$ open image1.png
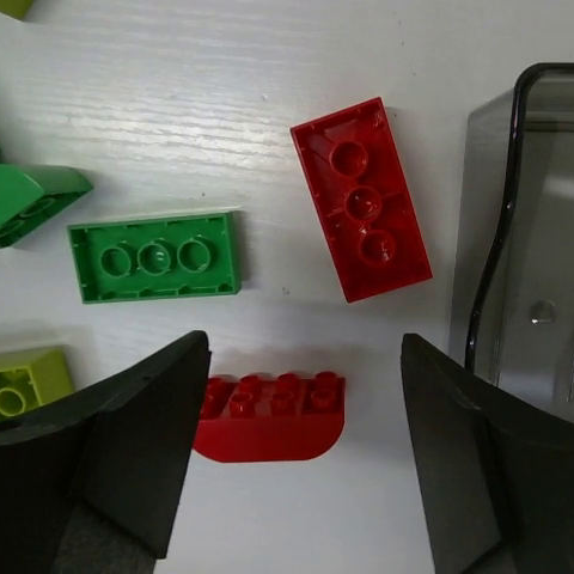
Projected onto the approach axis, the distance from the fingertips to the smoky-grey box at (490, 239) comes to 5 centimeters.
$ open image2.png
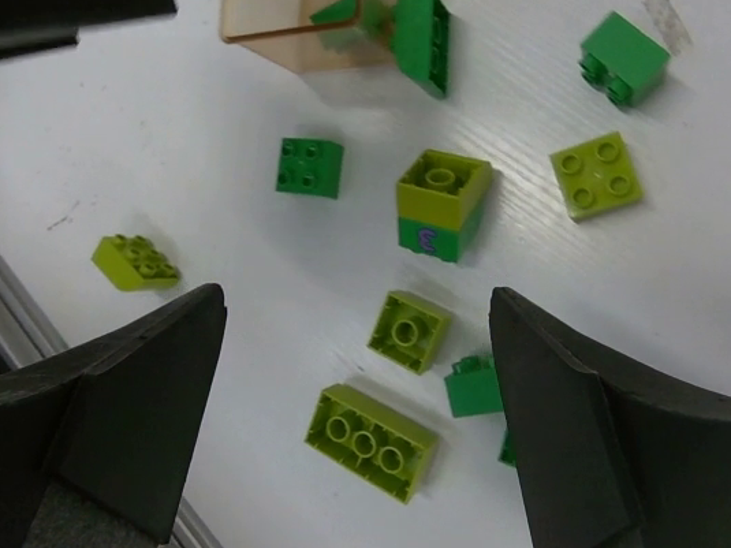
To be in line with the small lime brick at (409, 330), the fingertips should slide 2 centimeters to the right.
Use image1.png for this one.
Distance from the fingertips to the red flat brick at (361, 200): 5 centimeters.
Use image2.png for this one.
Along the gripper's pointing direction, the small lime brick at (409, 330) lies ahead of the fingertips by 6 centimeters.
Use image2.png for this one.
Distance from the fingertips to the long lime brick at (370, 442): 16 centimeters.
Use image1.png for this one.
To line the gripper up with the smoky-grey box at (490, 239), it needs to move 7 centimeters to the right.
